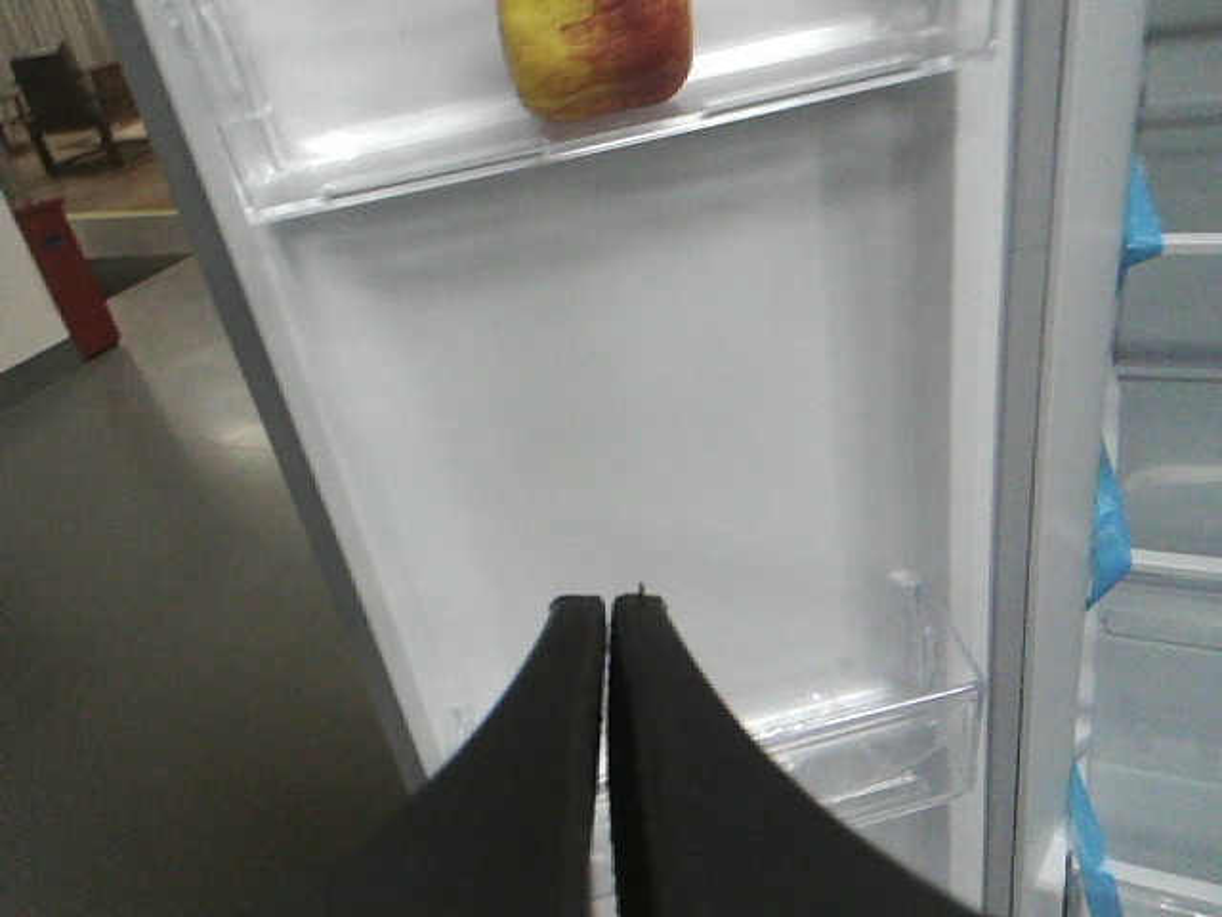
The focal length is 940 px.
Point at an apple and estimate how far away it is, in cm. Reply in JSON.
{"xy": [587, 58], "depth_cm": 30.9}
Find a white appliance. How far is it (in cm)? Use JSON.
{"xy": [753, 348], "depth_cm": 45.7}
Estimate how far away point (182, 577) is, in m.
2.120
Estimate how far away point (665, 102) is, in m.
0.341
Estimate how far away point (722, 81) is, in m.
0.363
